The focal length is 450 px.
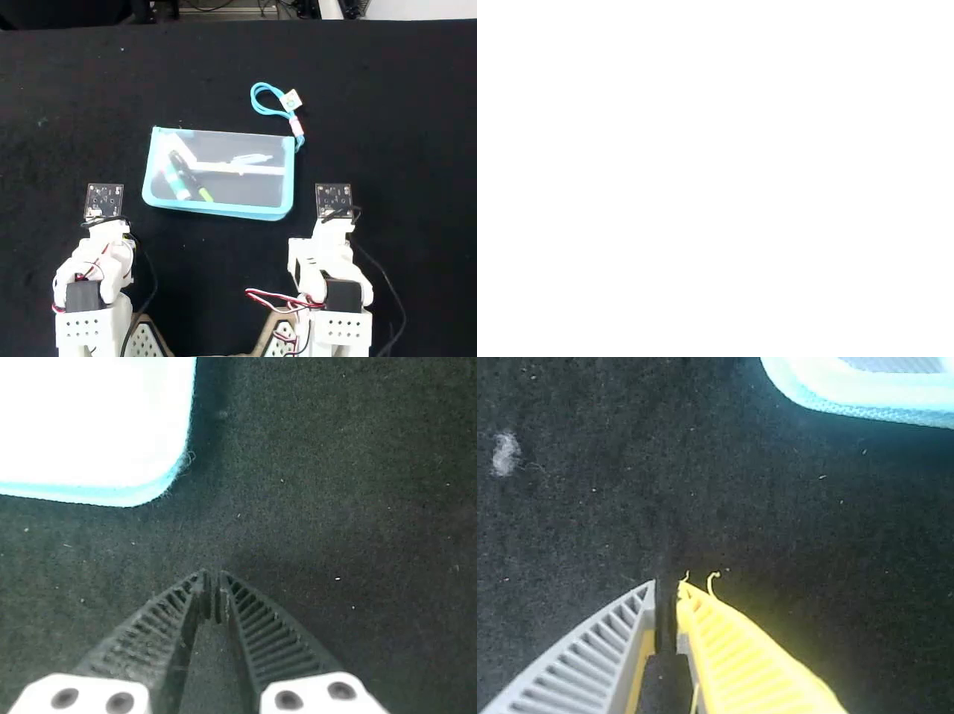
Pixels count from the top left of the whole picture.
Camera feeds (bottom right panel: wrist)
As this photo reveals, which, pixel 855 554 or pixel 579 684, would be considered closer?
pixel 579 684

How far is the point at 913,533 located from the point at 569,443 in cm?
13.5

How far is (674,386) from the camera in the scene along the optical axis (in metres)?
0.179

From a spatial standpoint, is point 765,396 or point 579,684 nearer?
point 579,684

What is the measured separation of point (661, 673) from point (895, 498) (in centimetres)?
10.3

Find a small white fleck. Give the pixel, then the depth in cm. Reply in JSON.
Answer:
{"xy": [503, 452], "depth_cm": 18.6}

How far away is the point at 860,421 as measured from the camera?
6.49 inches

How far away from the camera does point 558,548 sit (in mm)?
175

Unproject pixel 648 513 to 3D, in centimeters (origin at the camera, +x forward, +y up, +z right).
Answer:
(17.1, 0.8, -2.5)

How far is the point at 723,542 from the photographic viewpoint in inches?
6.49

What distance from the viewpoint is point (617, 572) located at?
16.9 centimetres

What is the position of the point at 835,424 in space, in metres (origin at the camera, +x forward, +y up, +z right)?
(0.166, 0.041, 0.044)

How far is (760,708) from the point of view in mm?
91

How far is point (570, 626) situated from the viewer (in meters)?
0.168

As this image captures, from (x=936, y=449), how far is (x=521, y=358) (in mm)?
171

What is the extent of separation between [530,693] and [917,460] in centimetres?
14.0

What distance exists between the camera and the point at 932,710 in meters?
0.144

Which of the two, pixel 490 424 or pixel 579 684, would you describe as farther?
pixel 490 424
